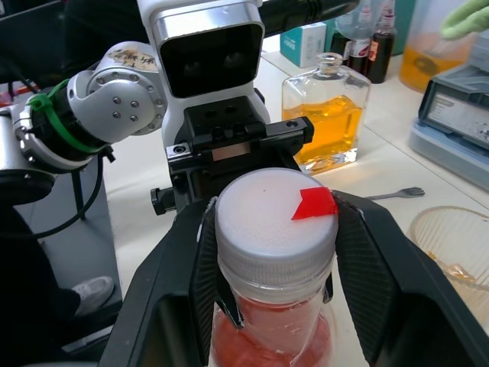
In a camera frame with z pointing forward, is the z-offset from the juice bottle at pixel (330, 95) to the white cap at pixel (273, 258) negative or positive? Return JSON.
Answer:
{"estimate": "negative"}
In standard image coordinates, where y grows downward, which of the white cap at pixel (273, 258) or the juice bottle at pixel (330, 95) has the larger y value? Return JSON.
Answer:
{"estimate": "the white cap"}
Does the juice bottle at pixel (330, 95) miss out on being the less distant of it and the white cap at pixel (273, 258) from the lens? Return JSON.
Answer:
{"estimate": "yes"}
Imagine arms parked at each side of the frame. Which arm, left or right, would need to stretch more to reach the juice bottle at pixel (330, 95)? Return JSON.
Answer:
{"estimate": "left"}
